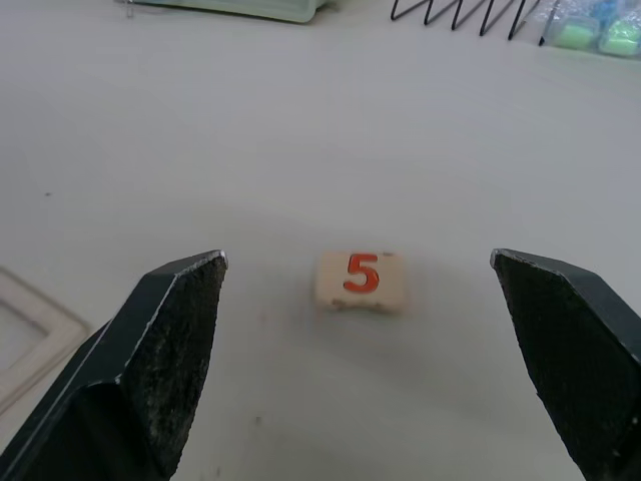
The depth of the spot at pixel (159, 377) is 0.064 metres.
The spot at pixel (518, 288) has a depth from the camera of 0.089 metres.
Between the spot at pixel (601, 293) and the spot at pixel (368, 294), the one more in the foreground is the spot at pixel (601, 293).
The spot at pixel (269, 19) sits 0.402 metres from the camera.
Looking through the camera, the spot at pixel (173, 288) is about 0.071 metres away.
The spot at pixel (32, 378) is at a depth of 0.129 metres.
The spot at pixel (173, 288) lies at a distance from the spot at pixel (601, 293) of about 0.076 metres.
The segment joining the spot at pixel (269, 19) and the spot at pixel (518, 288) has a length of 0.405 metres.
